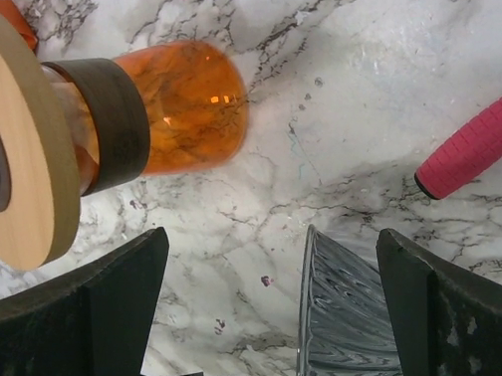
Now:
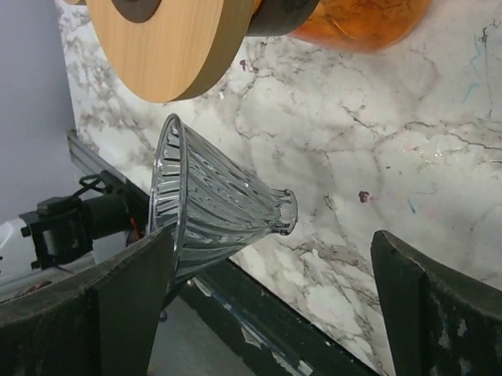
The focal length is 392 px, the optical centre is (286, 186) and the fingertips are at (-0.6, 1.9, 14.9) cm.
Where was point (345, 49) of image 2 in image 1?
[204, 167]
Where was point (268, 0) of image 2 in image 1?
[104, 162]
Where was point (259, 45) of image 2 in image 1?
[140, 184]
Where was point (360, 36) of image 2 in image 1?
[210, 154]
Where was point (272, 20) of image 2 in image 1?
[116, 173]
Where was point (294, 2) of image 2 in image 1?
[128, 156]
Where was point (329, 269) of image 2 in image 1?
[266, 358]
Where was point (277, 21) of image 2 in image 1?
[121, 173]
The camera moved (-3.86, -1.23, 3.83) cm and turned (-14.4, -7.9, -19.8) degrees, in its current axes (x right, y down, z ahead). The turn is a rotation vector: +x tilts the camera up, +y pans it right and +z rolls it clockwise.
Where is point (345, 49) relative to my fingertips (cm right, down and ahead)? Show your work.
In image 1: (204, 167)
Lens distortion: small
With the camera's turn undone = (204, 167) rotated by (14.4, 7.9, 19.8) degrees = (285, 49)
Disparity in x = 285 − 345 = -60 px
Pixels from centre = 285 − 286 = -1 px
Depth = (focal length × move right − pixels from centre × move ahead) ÷ disparity = (392 × (-3.86) − (-1) × 3.83) ÷ (-60) = (-1513.12 − (-3.83)) ÷ (-60) = -1509.29 ÷ (-60) = 25.2 cm
Right of the camera = (x − centre x) × depth ÷ focal length = (345 − 286) × 25.2 ÷ 392 = 3.8 cm
Down from the camera = (y − centre y) × depth ÷ focal length = (49 − 186) × 25.2 ÷ 392 = -8.8 cm
Offset = (right, down, depth) − fingertips = (3.8, -8.8, 25.2) − (-0.6, 1.9, 14.9) = (4.4, -10.7, 10.3) cm
Would the fingertips close on that exact spot? no
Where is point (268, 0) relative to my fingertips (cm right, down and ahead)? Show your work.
In image 1: (104, 162)
Lens distortion: small
With the camera's turn undone = (104, 162) rotated by (14.4, 7.9, 19.8) degrees = (192, 12)
Disparity in x = 192 − 268 = -76 px
Pixels from centre = 192 − 286 = -94 px
Depth = (focal length × move right − pixels from centre × move ahead) ÷ disparity = (392 × (-3.86) − (-94) × 3.83) ÷ (-76) = (-1513.12 − (-360.02)) ÷ (-76) = -1153.1 ÷ (-76) = 15.2 cm
Right of the camera = (x − centre x) × depth ÷ focal length = (268 − 286) × 15.2 ÷ 392 = -0.7 cm
Down from the camera = (y − centre y) × depth ÷ focal length = (0 − 186) × 15.2 ÷ 392 = -7.2 cm
Offset = (right, down, depth) − fingertips = (-0.7, -7.2, 15.2) − (-0.6, 1.9, 14.9) = (-0.1, -9.1, 0.3) cm
Would the fingertips close on that exact spot? no
